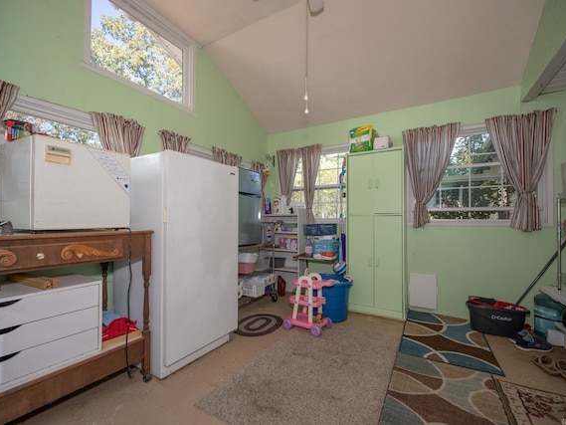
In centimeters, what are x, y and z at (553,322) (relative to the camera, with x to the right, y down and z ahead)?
(252, 103, 247)

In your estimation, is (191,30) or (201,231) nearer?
(201,231)

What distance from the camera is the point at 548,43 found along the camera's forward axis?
7.45 ft

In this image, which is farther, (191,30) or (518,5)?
(191,30)

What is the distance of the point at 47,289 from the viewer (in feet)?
4.40

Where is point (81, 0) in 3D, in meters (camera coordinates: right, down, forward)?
(-1.67, -1.75, 2.04)

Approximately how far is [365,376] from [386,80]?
3.15m

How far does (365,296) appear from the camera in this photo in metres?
3.19

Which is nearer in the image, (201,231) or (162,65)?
(201,231)

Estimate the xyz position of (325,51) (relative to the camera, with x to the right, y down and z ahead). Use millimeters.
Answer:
(490, -1875, 2980)

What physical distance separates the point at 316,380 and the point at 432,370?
92 centimetres

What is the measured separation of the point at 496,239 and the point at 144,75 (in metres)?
4.24

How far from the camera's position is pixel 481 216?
3.08 m

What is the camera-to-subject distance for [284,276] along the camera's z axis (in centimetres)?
412

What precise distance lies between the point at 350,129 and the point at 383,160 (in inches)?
32.0

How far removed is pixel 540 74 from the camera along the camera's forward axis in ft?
7.86

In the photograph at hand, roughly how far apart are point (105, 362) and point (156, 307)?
15.9 inches

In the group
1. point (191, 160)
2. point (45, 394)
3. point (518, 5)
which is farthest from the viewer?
point (518, 5)

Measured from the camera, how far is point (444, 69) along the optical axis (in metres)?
2.90

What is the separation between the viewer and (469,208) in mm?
3110

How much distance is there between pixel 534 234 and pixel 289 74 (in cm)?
333

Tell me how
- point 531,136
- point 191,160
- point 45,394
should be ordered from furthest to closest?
point 531,136, point 191,160, point 45,394

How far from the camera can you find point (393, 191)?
10.1 ft
